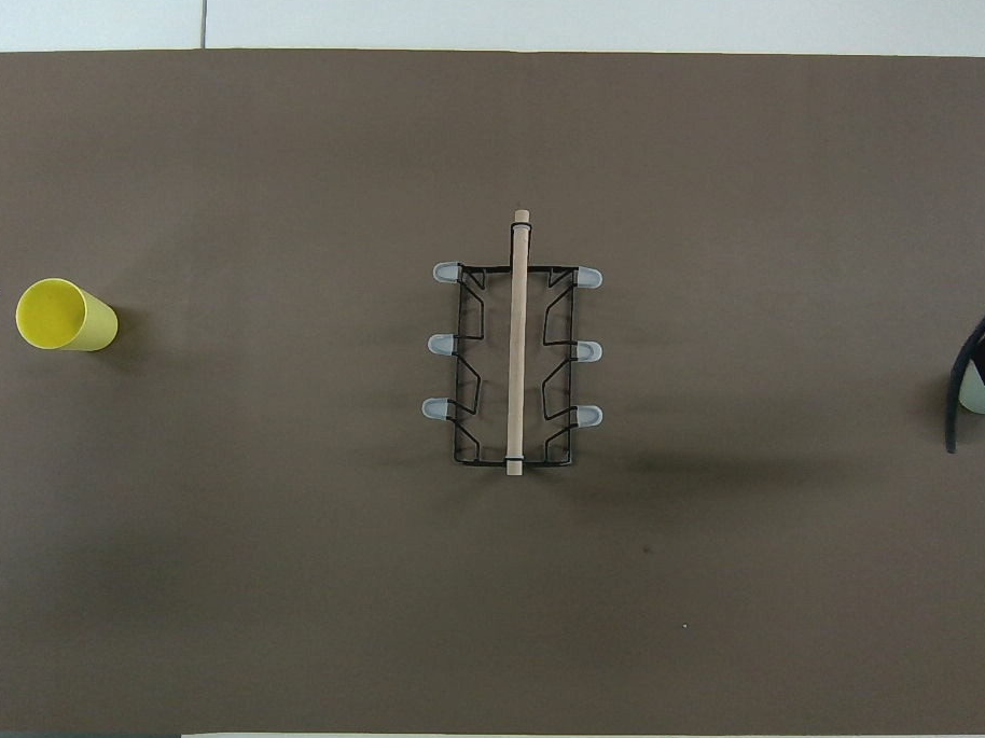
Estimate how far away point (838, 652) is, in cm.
81.8
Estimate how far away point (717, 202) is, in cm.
88.2
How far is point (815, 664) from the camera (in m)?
0.817
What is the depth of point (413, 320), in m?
0.867
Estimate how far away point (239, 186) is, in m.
0.882
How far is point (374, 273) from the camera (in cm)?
87.3
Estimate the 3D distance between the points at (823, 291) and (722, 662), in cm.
44.0
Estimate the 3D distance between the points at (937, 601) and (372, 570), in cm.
63.4
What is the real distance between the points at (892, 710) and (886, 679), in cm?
3.4
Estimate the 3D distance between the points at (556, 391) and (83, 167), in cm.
62.6
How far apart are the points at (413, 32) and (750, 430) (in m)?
0.627
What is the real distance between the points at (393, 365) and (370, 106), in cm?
31.7
